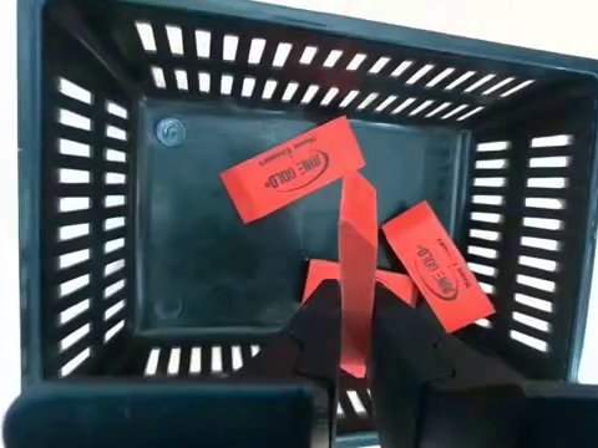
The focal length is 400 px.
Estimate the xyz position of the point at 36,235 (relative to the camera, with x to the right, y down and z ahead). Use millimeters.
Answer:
(-59, 3, 92)

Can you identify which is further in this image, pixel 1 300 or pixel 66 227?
pixel 1 300

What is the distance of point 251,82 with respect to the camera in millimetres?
133

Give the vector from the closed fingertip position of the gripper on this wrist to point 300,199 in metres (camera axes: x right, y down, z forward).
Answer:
(-0.012, -0.030, 0.048)

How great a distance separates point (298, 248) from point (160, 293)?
0.177 ft

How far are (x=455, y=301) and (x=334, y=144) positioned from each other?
78 mm

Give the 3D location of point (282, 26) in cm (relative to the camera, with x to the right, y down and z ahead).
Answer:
(-0.4, -4.9, 10.0)

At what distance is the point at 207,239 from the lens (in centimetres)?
15.0

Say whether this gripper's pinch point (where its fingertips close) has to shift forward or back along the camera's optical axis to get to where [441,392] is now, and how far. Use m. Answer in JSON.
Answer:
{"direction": "back", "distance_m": 0.056}

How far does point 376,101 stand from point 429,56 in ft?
0.11

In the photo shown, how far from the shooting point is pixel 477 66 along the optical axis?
115 mm

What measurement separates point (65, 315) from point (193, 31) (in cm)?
8.1

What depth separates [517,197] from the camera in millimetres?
148

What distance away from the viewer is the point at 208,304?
6.00 inches

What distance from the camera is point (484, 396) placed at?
4.2cm

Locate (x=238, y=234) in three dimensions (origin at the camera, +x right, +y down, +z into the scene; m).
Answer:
(-0.023, 0.004, 0.153)

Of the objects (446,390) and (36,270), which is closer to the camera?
(446,390)

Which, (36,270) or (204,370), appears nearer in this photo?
(36,270)

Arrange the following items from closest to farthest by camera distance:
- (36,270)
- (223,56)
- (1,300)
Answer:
(36,270), (223,56), (1,300)

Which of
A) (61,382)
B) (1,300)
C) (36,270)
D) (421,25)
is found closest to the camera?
(61,382)

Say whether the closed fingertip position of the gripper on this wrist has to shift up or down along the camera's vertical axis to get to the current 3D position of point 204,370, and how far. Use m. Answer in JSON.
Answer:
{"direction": "down", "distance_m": 0.032}

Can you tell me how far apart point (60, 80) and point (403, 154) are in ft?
0.39

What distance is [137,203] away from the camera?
0.14m

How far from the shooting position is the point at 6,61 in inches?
5.25

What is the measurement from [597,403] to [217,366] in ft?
0.43

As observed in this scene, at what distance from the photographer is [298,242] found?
0.16 metres

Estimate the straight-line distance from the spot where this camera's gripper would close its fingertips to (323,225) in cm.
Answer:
5.4
